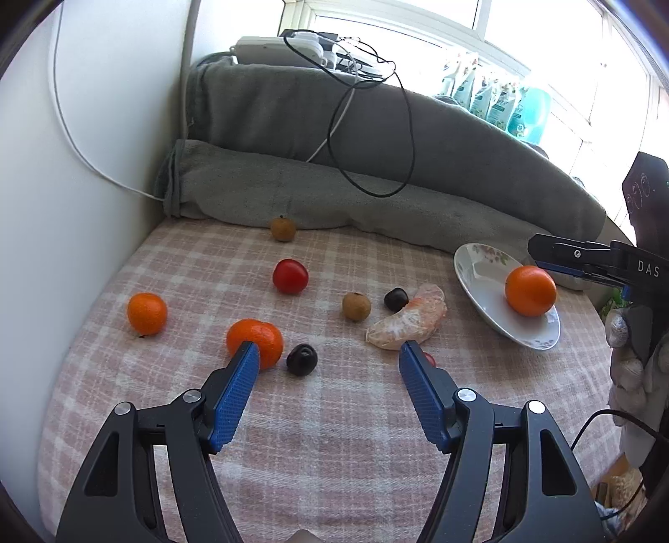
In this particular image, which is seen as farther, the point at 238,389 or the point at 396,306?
the point at 396,306

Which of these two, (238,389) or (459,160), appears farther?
(459,160)

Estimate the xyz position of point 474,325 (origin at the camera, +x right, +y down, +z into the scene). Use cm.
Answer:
(16.2, 5.3, 25.2)

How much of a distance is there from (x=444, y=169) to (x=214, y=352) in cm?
35.2

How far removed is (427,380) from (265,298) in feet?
0.576

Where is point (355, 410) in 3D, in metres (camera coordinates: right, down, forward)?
(0.018, 0.095, 0.166)

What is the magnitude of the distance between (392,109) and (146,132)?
305mm

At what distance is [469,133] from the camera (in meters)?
0.272

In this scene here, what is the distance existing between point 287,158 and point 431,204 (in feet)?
0.662

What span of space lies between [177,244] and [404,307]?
256mm

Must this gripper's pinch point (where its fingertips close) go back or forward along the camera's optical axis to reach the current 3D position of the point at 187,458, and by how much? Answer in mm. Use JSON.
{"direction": "back", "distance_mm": 85}

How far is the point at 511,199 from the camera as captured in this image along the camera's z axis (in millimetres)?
327

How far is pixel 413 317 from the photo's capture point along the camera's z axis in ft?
0.712

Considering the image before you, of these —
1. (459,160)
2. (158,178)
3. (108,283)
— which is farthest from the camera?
(459,160)

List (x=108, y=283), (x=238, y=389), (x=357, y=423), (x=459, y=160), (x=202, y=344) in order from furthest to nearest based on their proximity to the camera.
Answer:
(x=459, y=160) → (x=108, y=283) → (x=202, y=344) → (x=357, y=423) → (x=238, y=389)

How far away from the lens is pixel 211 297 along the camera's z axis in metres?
0.218

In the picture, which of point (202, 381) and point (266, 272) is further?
point (266, 272)

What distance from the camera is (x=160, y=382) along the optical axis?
0.481 ft

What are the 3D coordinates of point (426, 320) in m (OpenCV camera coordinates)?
(0.085, 0.037, 0.211)

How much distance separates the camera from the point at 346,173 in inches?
12.04

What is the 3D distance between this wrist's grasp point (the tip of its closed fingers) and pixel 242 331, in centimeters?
6.5

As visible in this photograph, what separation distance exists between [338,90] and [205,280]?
0.266 meters

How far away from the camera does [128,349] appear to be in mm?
157

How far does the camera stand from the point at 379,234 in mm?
346

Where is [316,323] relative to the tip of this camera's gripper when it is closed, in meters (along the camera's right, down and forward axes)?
(-0.011, 0.005, 0.091)

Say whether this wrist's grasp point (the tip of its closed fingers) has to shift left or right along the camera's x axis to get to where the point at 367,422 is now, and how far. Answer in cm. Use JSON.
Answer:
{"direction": "right", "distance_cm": 2.7}

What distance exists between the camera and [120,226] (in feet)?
0.707
